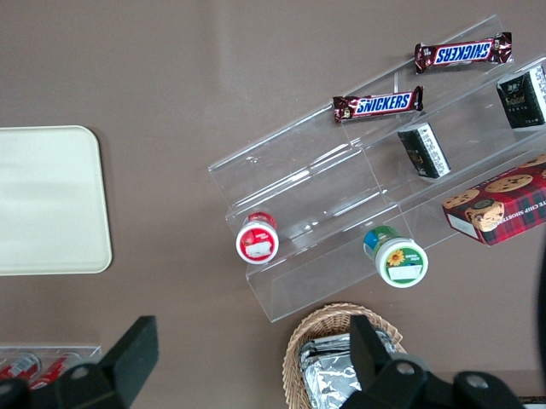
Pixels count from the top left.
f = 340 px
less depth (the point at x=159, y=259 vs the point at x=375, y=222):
the point at x=375, y=222
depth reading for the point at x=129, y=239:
59.0 centimetres
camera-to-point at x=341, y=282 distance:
51.8 centimetres
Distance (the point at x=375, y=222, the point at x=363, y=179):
12.1 centimetres
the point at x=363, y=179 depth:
57.0 centimetres
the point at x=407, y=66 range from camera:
53.5 centimetres
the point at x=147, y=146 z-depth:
56.0 centimetres
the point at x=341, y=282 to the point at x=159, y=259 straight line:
31.7 centimetres
